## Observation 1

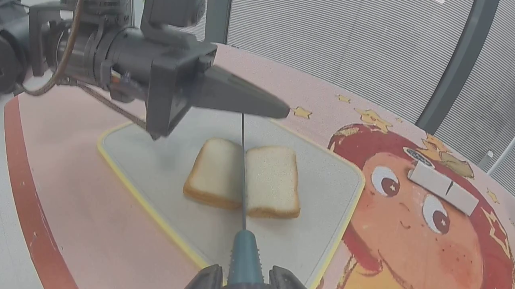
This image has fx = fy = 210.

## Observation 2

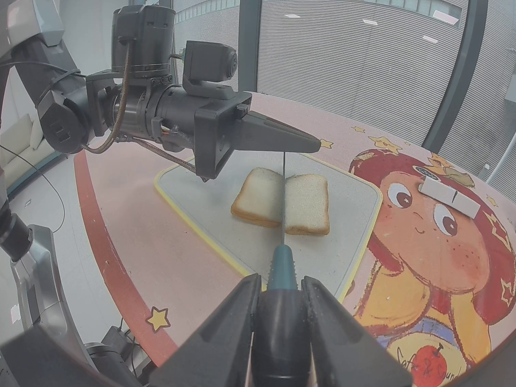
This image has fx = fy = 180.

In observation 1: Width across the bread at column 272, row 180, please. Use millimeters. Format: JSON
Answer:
{"value_mm": 47}
